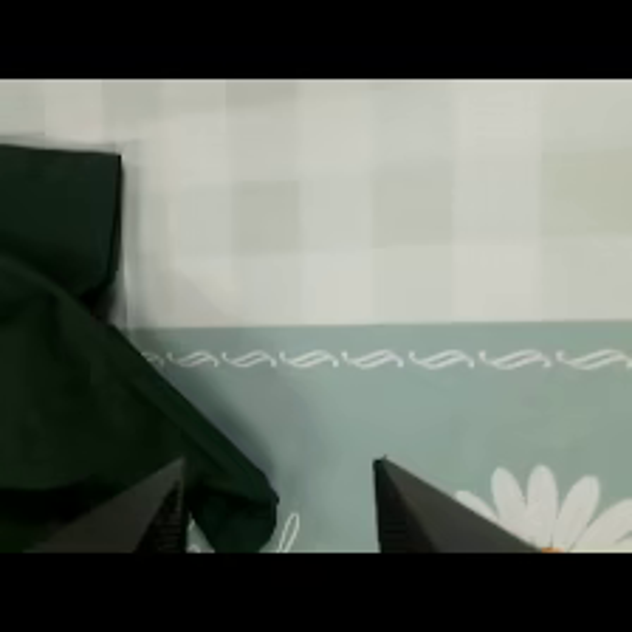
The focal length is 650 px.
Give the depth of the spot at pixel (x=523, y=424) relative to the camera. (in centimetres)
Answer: approx. 32.2 centimetres
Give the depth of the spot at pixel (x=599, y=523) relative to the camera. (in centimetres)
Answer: approx. 31.5 centimetres
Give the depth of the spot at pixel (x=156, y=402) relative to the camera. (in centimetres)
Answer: approx. 35.6 centimetres
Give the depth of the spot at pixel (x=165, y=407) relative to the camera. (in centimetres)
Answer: approx. 35.6 centimetres
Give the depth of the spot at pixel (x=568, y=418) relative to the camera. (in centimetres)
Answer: approx. 31.5 centimetres
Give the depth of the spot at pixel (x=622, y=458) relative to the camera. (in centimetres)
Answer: approx. 30.9 centimetres
